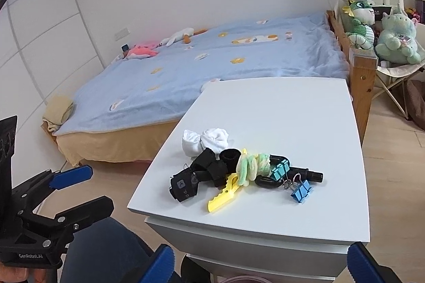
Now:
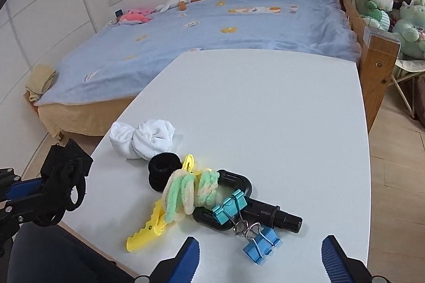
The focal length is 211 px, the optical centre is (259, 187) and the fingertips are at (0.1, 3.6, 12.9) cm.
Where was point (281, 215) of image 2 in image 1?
[310, 173]
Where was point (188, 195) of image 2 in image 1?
[254, 166]
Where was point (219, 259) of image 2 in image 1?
[275, 204]
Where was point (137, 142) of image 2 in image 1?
[205, 142]
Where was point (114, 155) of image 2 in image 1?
[180, 156]
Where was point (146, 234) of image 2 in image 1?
[223, 197]
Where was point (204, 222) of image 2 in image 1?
[263, 184]
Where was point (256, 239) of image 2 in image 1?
[298, 187]
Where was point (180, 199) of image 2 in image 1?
[248, 169]
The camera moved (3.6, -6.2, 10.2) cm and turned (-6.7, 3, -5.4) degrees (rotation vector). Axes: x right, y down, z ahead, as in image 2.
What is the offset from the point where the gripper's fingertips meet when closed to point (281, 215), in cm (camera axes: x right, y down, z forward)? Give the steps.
Same point in image 1: (310, 173)
Lens distortion: small
With the camera's turn undone = (310, 173) rotated by (6.7, -3, 5.4) degrees = (301, 153)
Shift in y = 153 − 215 = -62 px
Pixels from centre = 153 − 187 = -34 px
Depth = (focal length × move down − pixels from centre × move ahead) ÷ shift = (211 × (-6.2) − (-34) × 10.2) ÷ (-62) = (-1308.2 − (-346.8)) ÷ (-62) = -961.4 ÷ (-62) = 15.5 cm
Right of the camera = (x − centre x) × depth ÷ focal length = (281 − 259) × 15.5 ÷ 211 = 1.6 cm
Down from the camera = (y − centre y) × depth ÷ focal length = (215 − 187) × 15.5 ÷ 211 = 2.1 cm
Offset = (right, down, depth) − fingertips = (1.6, 2.1, 15.5) − (0.1, 3.6, 12.9) = (1.5, -1.5, 2.6) cm
Between the fingers? no
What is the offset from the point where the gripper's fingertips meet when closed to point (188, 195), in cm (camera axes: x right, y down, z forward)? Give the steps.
Same point in image 1: (254, 166)
Lens distortion: small
With the camera's turn undone = (254, 166) rotated by (6.7, -3, 5.4) degrees = (246, 140)
Shift in x = 246 − 188 = 58 px
Pixels from centre = 246 − 259 = -13 px
Depth = (focal length × move right − pixels from centre × move ahead) ÷ shift = (211 × 3.6 − (-13) × 10.2) ÷ 58 = (759.6 − (-132.6)) ÷ 58 = 892.2 ÷ 58 = 15.4 cm
Right of the camera ≈ -5.4 cm
Down from the camera ≈ 0.7 cm
Offset = (right, down, depth) − fingertips = (-5.4, 0.7, 15.4) − (0.1, 3.6, 12.9) = (-5.5, -2.9, 2.5) cm
Between the fingers? no
